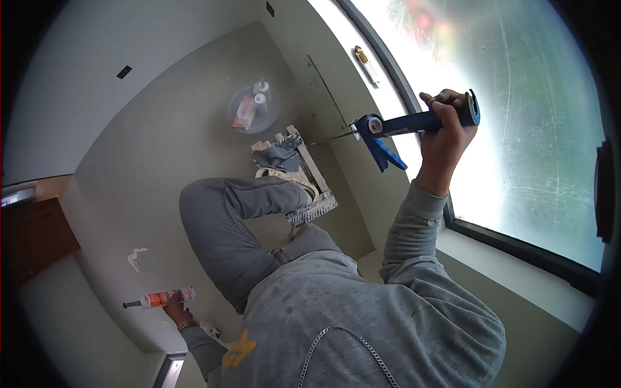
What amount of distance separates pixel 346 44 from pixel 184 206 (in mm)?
749

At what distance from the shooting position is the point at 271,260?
51.0 centimetres

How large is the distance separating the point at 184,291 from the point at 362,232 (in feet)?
4.357

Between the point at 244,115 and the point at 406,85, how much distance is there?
0.772 meters

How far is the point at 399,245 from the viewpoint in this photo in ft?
1.076

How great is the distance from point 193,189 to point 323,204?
24.09 inches

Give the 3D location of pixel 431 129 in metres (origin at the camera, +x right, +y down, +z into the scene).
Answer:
(0.208, -0.106, 0.274)

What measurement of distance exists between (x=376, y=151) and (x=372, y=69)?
1.204ft

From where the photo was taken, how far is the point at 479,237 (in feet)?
1.664

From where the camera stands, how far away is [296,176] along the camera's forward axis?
0.913 metres

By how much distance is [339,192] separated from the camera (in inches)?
60.78

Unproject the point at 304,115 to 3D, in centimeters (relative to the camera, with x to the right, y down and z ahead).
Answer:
(-2.6, -52.1, 128.6)

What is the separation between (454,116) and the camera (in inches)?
7.42

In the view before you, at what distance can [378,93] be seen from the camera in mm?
595

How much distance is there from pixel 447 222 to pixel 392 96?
0.554 meters

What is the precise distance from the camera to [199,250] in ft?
1.467

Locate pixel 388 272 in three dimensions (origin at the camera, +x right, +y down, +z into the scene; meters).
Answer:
(0.155, 0.156, 0.341)

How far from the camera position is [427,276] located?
239mm
